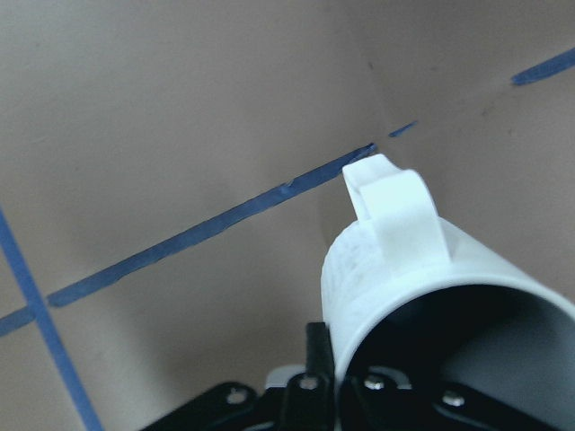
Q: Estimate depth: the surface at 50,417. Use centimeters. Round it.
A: I'd estimate 27 cm.
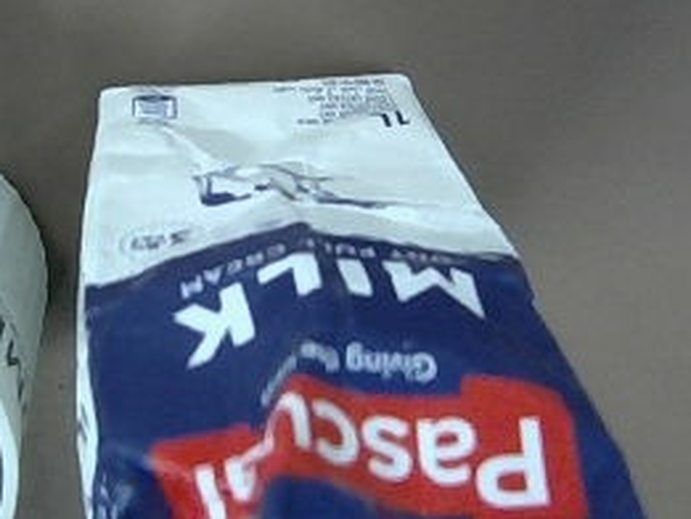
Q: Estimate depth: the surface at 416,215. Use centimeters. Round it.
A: I'd estimate 20 cm.
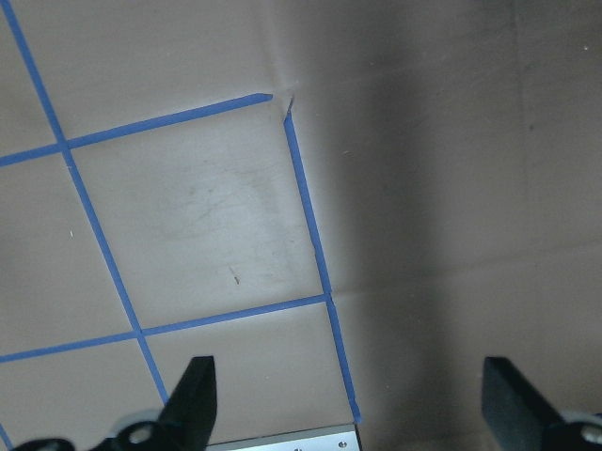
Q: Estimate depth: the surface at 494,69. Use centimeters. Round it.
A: I'd estimate 43 cm.
